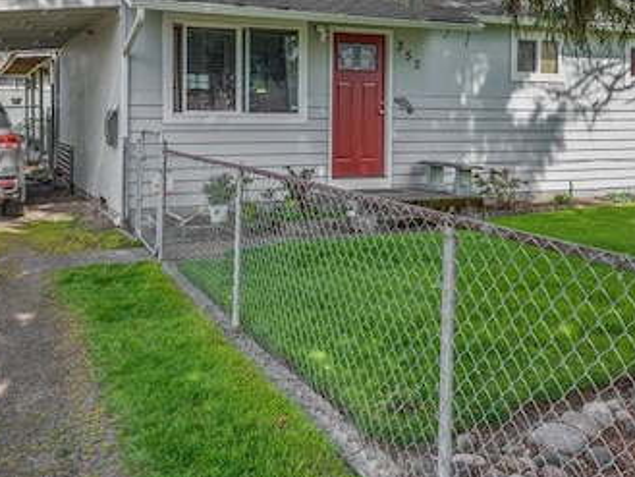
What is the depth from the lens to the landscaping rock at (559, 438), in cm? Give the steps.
Opposite edges: (530, 432), (587, 445)
Actual span across the line of sight ≈ 24.4 cm
Apparent span = √((587 − 530)² + (445 − 432)²) = 58 px
Focal length ≈ 690 px
Depth = focal length × actual span / apparent span = 690 × 24.4 / 58 = 290.3 cm
